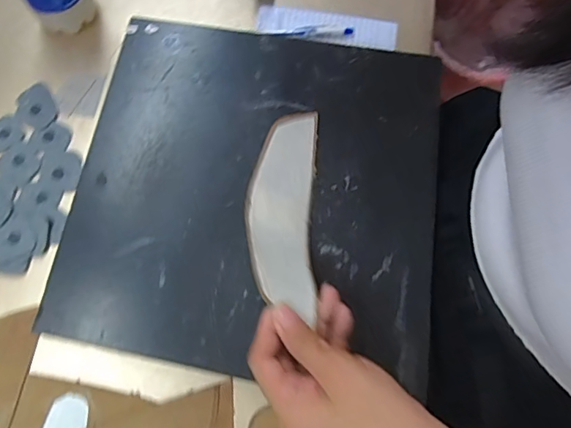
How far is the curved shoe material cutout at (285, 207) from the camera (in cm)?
37.5
